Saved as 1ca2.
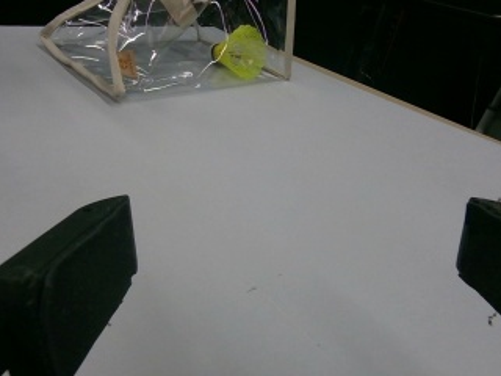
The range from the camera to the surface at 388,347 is 15.8 cm.
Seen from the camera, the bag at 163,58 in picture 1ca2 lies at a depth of 45.0 cm.
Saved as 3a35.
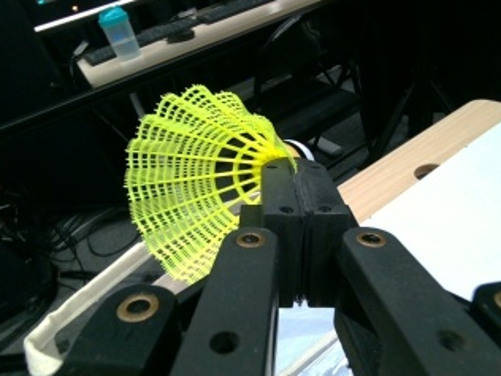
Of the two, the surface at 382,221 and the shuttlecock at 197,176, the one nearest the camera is the shuttlecock at 197,176.
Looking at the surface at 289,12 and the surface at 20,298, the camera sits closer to the surface at 289,12.
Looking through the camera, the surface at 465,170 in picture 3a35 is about 45.6 cm away.
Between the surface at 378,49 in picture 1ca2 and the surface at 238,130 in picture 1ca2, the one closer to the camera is the surface at 238,130 in picture 1ca2.
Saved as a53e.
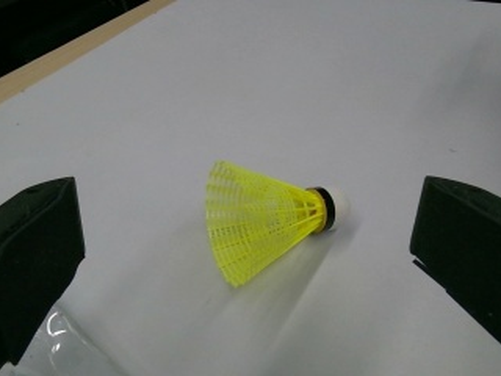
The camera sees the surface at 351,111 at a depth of 28.8 cm.
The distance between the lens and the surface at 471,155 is 25.0 cm.
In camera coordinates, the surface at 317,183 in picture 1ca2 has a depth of 26.7 cm.
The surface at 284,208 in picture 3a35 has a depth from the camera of 8.9 cm.
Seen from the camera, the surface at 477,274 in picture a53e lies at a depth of 7.8 cm.
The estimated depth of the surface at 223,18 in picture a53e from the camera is 42.2 cm.
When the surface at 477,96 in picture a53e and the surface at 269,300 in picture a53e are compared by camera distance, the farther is the surface at 477,96 in picture a53e.
